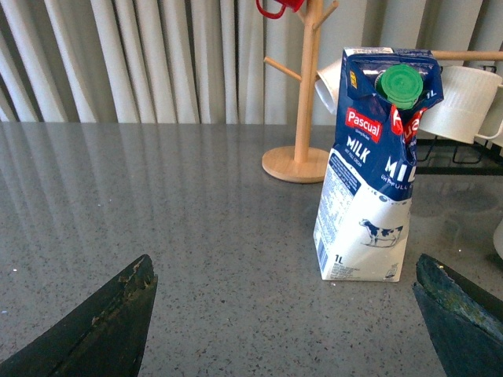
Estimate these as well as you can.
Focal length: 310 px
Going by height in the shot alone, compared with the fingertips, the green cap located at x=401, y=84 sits higher.
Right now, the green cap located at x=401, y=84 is 18 cm from the gripper tips.
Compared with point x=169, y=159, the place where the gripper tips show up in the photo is lower.
